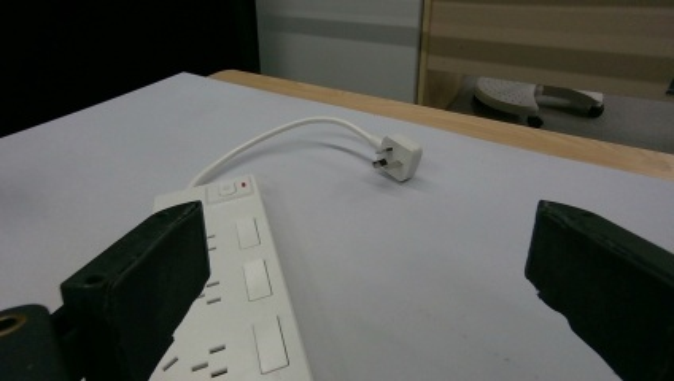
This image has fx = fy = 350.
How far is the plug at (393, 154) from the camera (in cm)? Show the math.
Real size ≈ 3.7 cm
Endpoints: (380, 147), (417, 166)
Size in pixels = √((417 - 380)² + (166 - 147)²) = 42 px
Distance from the camera = focal length × real size / size in pixels = 350 × 3.7 / 42 = 30.8 cm
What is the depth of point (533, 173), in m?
0.322
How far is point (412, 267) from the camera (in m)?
0.242
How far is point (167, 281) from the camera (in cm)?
7.4
